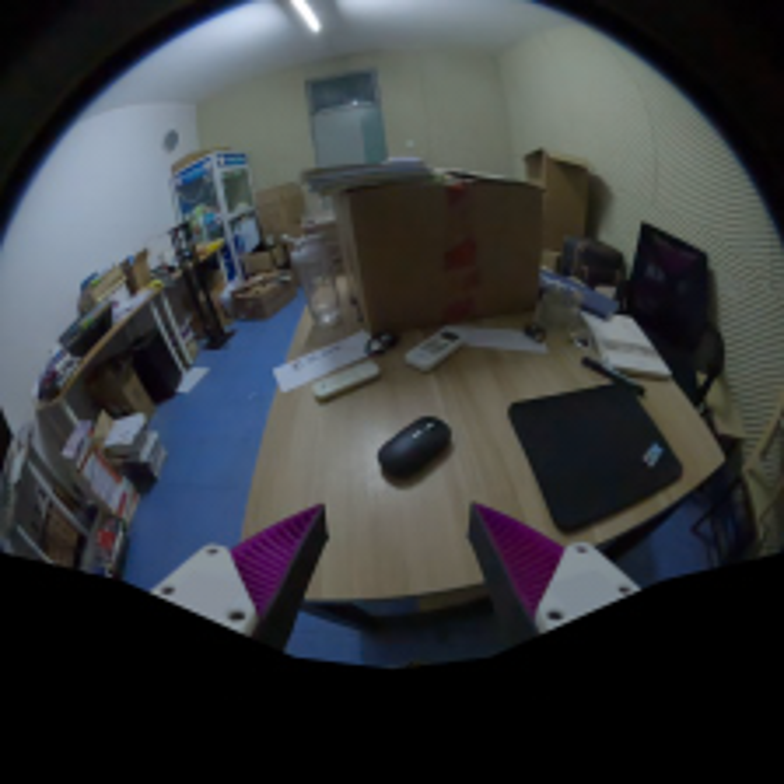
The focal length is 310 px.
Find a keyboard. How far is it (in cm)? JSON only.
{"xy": [348, 383], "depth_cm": 50.8}
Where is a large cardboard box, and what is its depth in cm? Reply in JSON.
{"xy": [435, 246], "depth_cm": 52.6}
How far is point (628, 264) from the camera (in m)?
1.463
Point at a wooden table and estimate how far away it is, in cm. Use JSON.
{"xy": [351, 491], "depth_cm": 35.9}
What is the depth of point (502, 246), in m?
0.545
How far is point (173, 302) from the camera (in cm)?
212.1
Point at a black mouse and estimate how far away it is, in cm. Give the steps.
Position in the image: (414, 446)
Edges: (382, 473), (447, 425)
Size in pixels = √((447 - 382)² + (473 - 425)²) = 81 px
Actual size ≈ 10.2 cm
Distance from the camera = focal length · actual size / size in pixels = 310 · 10.2 / 81 = 39.0 cm
